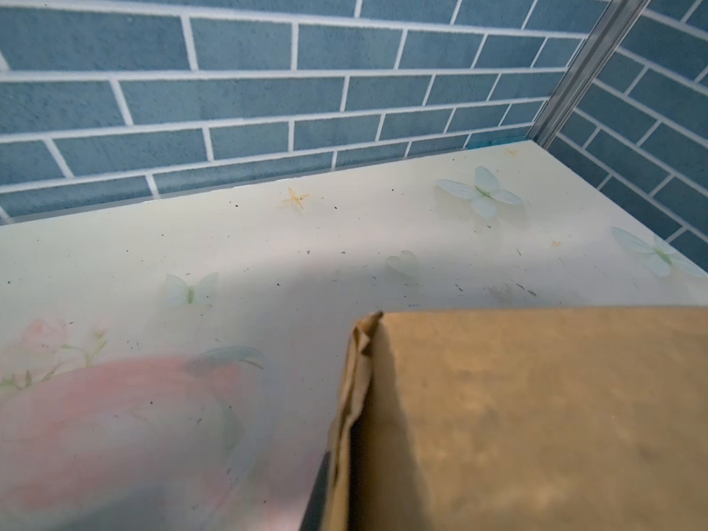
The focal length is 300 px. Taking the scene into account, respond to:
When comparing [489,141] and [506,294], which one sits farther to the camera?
[489,141]

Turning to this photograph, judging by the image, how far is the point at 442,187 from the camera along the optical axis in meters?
0.41

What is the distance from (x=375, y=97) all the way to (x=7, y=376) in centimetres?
40.9

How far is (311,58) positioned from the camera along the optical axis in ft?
1.02

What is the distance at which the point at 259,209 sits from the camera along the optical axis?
312 mm

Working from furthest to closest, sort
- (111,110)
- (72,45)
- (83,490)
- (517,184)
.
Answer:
1. (517,184)
2. (111,110)
3. (72,45)
4. (83,490)

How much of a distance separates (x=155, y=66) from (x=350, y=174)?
0.21 m

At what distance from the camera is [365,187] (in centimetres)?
37.0

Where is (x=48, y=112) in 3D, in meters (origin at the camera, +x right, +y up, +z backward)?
(-0.245, 0.115, -0.240)

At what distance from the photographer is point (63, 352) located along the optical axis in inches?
7.53

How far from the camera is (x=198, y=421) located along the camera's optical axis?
0.18 meters

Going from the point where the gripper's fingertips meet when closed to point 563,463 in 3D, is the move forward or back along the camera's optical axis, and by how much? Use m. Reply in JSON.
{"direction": "back", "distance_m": 0.044}

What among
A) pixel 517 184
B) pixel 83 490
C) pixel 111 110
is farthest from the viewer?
pixel 517 184

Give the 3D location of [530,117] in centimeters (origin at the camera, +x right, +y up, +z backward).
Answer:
(31.6, 24.6, -57.0)

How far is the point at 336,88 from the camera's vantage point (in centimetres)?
34.7

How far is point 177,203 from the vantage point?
0.29 m

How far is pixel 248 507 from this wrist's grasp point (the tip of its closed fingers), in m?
0.12

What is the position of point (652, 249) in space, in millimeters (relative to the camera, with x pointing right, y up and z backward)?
(397, 18, -415)

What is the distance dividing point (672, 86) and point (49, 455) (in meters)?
0.76

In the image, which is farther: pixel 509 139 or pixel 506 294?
pixel 509 139

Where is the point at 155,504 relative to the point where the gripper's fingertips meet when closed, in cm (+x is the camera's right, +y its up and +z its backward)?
(-10.6, -6.6, -6.2)

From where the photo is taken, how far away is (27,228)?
0.24 metres

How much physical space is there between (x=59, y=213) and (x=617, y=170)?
76.0 centimetres

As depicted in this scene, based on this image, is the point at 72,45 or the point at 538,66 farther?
the point at 538,66

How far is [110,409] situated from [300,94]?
1.025 ft

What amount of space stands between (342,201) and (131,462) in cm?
28.0

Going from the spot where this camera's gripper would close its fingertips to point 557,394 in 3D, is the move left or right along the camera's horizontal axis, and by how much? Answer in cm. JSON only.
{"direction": "right", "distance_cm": 4.2}
